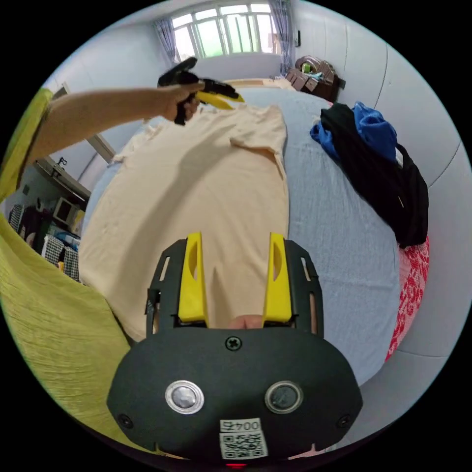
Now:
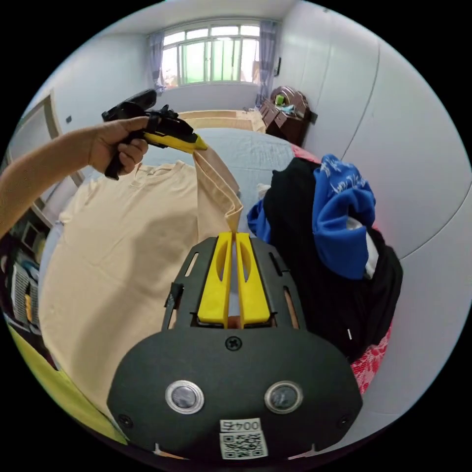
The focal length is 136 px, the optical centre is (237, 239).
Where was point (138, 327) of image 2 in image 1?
[236, 192]
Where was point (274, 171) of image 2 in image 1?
[322, 109]
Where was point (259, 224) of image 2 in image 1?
[321, 135]
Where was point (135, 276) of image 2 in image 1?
[229, 160]
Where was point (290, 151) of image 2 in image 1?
[327, 105]
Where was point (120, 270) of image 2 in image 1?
[210, 160]
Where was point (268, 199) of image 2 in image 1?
[324, 120]
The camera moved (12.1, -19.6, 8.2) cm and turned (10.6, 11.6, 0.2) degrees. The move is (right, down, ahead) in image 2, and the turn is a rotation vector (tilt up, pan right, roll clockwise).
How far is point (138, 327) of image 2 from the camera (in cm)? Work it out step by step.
In image 1: (236, 192)
Lens distortion: too large to triangulate
Depth by eye: about 17.4 cm
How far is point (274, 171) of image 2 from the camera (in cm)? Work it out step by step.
In image 1: (322, 109)
Lens distortion: too large to triangulate
Depth by eye: about 31.8 cm
